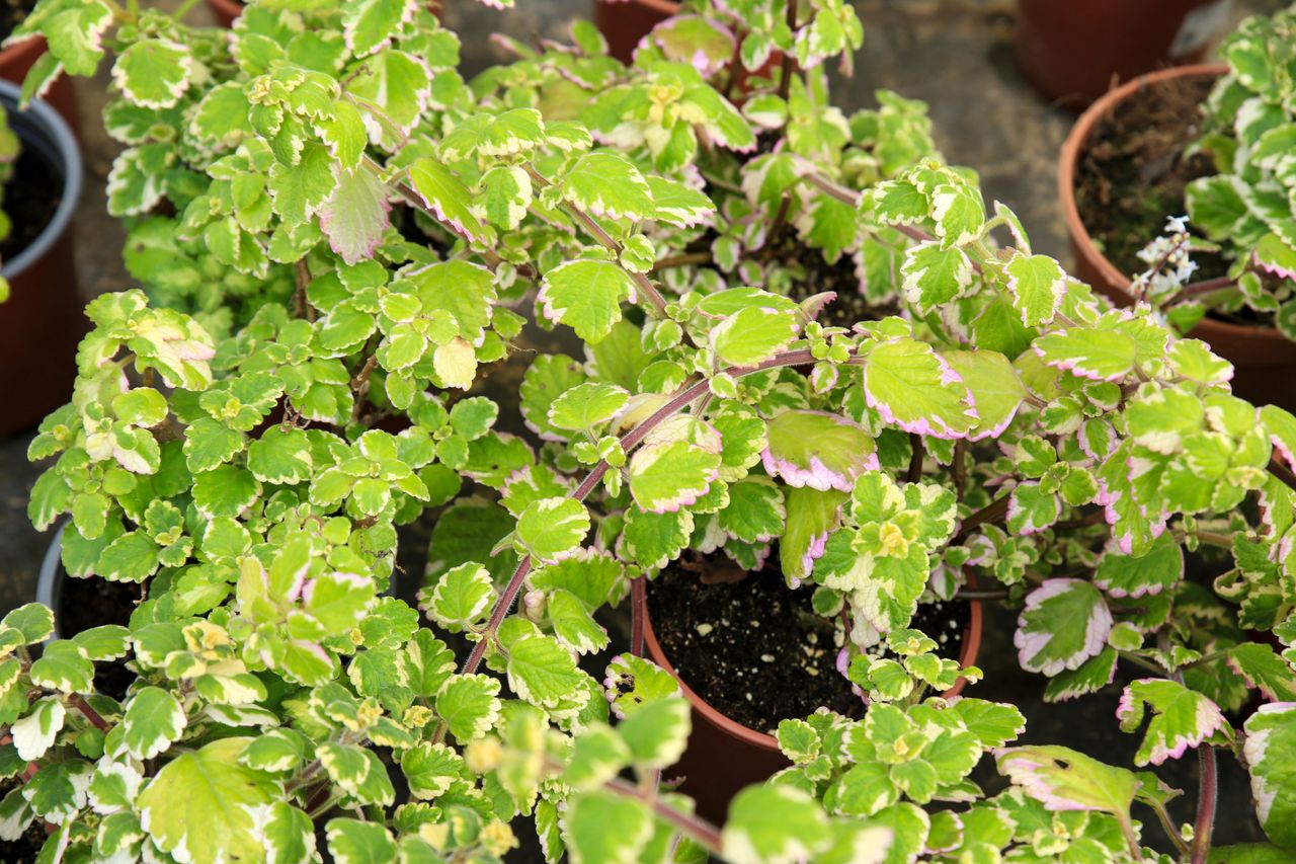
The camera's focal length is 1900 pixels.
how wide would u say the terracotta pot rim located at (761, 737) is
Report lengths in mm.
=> About 110 mm
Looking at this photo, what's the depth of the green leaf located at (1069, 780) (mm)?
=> About 608 mm
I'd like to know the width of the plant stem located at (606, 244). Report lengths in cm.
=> About 0.4 cm
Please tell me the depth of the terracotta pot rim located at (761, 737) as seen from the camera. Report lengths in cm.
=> About 69.0 cm
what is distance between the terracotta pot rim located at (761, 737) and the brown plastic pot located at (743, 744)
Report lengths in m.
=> About 0.011 m
